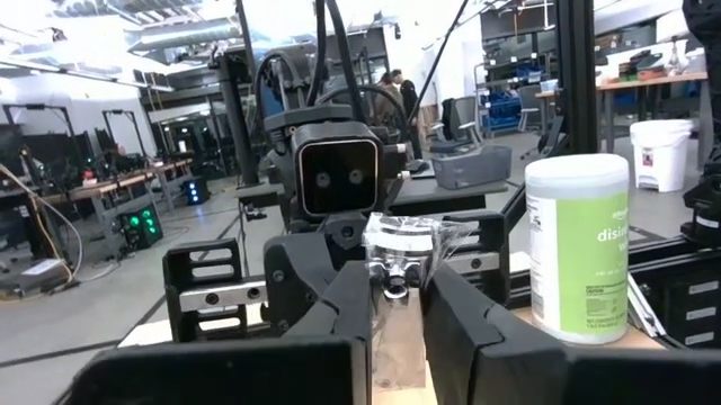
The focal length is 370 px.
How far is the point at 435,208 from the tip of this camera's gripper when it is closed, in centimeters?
88.0

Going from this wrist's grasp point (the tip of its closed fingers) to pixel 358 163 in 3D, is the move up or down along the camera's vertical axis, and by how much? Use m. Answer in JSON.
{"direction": "up", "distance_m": 0.043}

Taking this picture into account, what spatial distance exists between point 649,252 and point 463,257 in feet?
1.778

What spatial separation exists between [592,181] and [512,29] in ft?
18.998

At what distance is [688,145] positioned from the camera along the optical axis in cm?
312.9

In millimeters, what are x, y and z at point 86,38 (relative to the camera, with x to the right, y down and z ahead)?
(-3594, -2174, 4678)

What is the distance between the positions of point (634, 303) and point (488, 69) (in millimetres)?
5577

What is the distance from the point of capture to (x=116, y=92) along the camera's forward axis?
4.951 metres

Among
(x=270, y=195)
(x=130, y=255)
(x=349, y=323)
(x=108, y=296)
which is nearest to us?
(x=349, y=323)

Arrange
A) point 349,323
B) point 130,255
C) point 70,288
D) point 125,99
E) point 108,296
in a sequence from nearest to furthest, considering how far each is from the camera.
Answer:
1. point 349,323
2. point 108,296
3. point 70,288
4. point 130,255
5. point 125,99

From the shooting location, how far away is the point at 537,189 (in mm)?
415

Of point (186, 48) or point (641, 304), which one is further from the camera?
point (186, 48)

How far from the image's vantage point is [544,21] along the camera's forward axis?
17.087 ft

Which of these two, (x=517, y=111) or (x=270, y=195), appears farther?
(x=517, y=111)

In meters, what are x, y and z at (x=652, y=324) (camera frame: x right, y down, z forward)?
(0.347, 0.142, 0.432)

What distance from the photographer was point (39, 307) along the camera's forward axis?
9.869 ft

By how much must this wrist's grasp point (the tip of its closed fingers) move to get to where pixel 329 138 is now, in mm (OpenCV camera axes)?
(-29, -56, 89)

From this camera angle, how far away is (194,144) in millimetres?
5301

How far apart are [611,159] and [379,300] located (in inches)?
16.70

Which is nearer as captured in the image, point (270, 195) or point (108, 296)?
point (270, 195)

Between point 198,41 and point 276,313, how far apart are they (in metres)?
5.858

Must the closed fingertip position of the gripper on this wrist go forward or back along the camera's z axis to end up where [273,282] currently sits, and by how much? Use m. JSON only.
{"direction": "forward", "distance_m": 0.060}

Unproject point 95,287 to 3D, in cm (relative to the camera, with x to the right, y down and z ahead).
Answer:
(-242.9, 73.6, 326.9)

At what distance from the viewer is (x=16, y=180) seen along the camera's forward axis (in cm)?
341.0

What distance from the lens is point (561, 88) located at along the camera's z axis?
467 millimetres

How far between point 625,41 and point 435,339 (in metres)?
5.129

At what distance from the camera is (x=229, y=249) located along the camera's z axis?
191 mm
